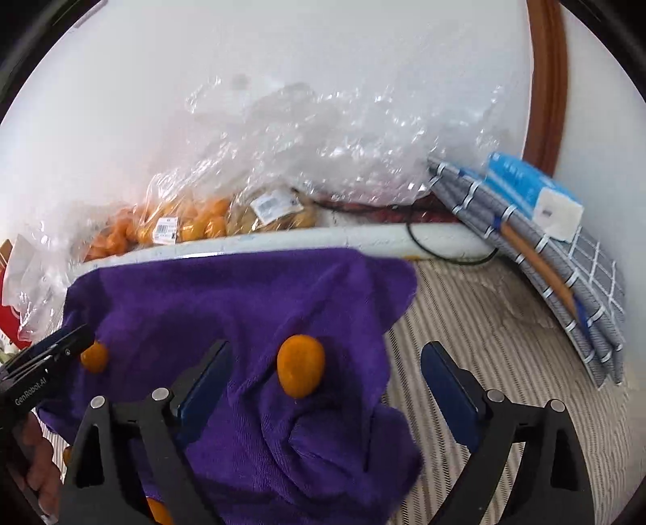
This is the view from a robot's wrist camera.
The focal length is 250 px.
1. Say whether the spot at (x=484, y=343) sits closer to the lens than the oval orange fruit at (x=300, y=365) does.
No
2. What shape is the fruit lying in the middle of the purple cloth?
A rounded oval
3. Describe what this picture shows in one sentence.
Open black gripper jaws reach over a rumpled purple cloth with small orange fruits on and around it, with clear plastic bags of fruit, a folded checked item and a blue and white pack behind.
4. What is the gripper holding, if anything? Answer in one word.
Nothing
